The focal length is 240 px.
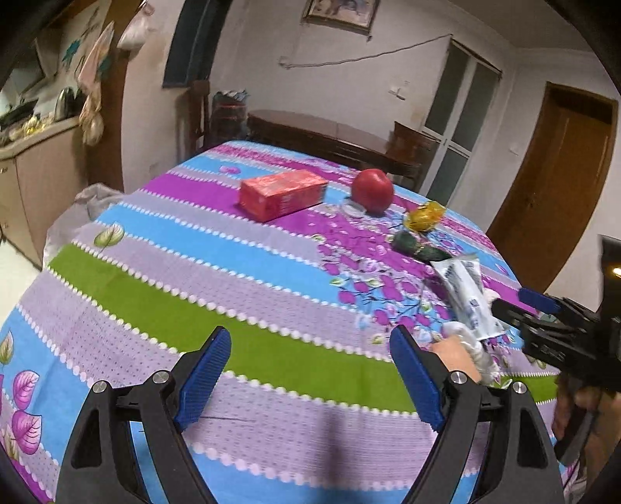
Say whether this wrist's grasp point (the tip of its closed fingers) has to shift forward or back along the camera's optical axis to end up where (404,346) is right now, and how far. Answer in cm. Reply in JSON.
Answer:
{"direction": "back", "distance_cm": 3.4}

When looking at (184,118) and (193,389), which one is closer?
(193,389)

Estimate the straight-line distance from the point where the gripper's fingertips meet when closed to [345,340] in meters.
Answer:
0.068

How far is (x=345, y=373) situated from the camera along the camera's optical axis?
161 mm

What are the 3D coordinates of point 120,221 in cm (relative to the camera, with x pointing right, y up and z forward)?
(-22.7, 5.0, 21.5)

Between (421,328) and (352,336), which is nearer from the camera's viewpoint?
(352,336)

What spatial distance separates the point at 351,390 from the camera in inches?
5.95

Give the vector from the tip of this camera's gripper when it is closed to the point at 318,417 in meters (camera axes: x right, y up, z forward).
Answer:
(0.006, -0.066, 0.000)

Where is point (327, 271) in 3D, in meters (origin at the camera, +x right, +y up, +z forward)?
(0.018, -0.009, 0.245)

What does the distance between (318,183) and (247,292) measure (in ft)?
0.689

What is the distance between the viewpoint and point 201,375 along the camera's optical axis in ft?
0.256

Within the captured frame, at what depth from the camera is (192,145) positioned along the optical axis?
150.0 centimetres

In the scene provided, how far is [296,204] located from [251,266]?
0.131 meters

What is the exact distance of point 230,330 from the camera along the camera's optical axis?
6.47 inches

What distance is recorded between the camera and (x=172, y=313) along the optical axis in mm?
159

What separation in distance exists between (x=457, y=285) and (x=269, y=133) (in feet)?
3.397

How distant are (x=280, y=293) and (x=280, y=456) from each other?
134 mm

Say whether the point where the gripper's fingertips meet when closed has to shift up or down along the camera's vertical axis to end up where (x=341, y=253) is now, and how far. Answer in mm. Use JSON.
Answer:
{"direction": "up", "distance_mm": 46}

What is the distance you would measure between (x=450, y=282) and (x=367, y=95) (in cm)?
208.9

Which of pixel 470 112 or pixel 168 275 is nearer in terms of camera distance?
pixel 168 275

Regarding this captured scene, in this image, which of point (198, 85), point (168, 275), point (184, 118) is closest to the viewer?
point (168, 275)

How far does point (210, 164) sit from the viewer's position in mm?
396

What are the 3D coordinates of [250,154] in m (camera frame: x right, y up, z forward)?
(-0.136, 0.250, 0.493)

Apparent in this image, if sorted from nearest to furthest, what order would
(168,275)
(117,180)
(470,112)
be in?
(168,275), (117,180), (470,112)

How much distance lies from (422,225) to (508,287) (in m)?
0.237

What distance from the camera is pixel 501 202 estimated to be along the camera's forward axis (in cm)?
154.6

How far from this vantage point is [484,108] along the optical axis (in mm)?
1510
